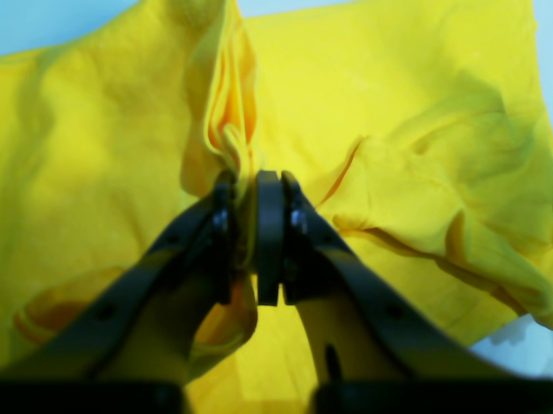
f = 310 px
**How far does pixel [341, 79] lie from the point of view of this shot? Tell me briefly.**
About 20.6 cm from the camera.

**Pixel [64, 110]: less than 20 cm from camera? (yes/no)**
yes

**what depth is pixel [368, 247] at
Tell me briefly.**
Close to 19.3 cm.

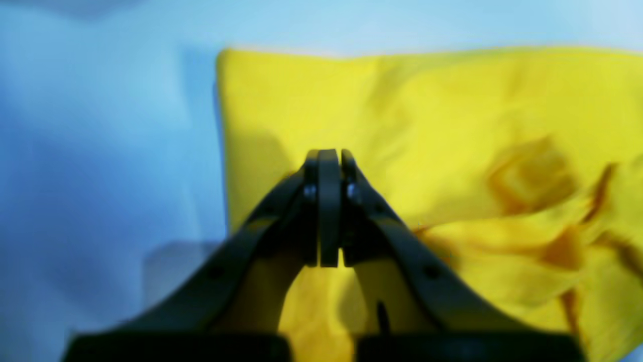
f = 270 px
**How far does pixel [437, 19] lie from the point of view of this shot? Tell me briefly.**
About 17.1 cm from the camera.

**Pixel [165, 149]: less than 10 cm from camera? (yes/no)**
no

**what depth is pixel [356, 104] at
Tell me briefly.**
Close to 16.0 cm.

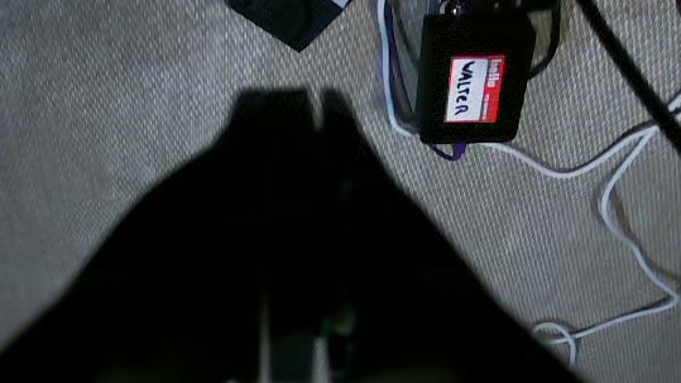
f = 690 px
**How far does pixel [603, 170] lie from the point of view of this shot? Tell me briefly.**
About 93.2 cm from the camera.

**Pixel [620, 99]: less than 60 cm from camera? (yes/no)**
no

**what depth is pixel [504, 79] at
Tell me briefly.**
Close to 68.3 cm.

